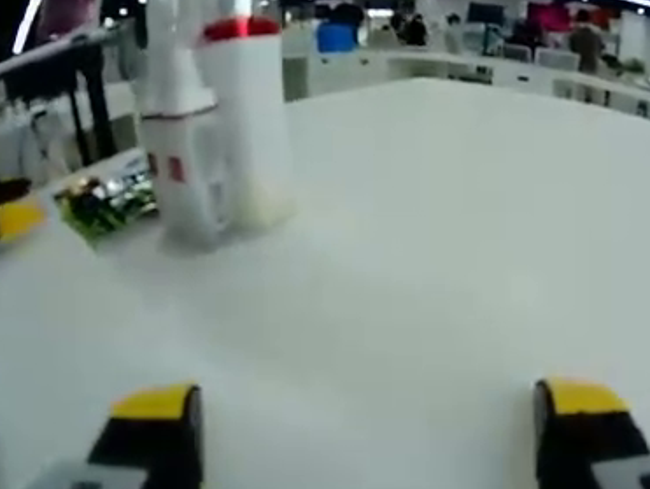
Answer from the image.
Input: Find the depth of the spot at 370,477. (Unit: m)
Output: 0.105
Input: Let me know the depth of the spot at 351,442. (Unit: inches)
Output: 4.6
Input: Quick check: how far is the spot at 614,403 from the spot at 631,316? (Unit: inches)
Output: 4.1
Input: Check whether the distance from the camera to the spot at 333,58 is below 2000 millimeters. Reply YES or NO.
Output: NO
